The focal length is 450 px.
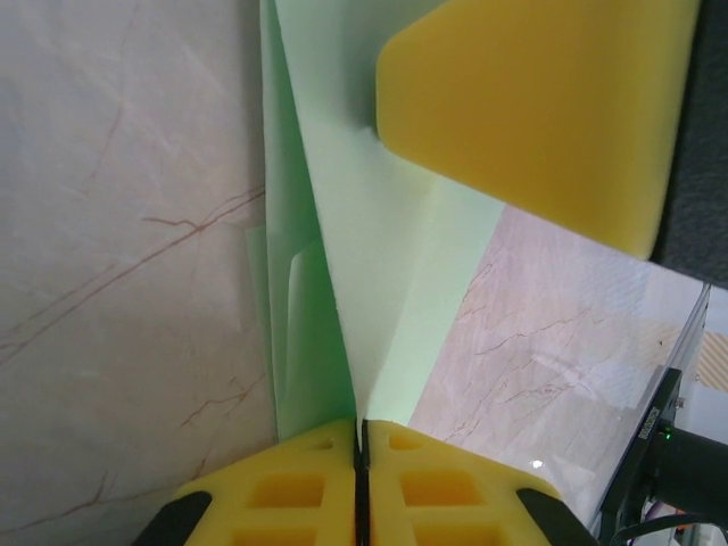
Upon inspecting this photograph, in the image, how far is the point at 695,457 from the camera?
1.129ft

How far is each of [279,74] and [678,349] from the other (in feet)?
1.736

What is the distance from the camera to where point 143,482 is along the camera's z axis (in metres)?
0.065

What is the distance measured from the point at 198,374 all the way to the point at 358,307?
0.116ft

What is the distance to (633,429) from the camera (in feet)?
1.141

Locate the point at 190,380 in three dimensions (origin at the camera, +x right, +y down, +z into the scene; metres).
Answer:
(-0.025, 0.016, 0.067)

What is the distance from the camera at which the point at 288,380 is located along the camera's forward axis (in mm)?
81

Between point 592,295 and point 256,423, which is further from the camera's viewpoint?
point 592,295

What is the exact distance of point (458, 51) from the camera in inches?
2.05

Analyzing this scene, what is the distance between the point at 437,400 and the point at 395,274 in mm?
43

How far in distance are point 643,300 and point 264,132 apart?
304 mm

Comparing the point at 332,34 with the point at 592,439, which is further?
the point at 592,439

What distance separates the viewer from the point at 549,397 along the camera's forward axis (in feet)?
0.620

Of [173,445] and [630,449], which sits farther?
[630,449]

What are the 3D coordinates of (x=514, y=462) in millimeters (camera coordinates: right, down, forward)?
(61, 73, 172)

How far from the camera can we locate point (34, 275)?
51 mm

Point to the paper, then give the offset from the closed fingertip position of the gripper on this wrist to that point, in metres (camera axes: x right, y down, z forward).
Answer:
[342,262], offset (-0.004, -0.038, -0.006)

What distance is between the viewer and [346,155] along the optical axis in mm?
82
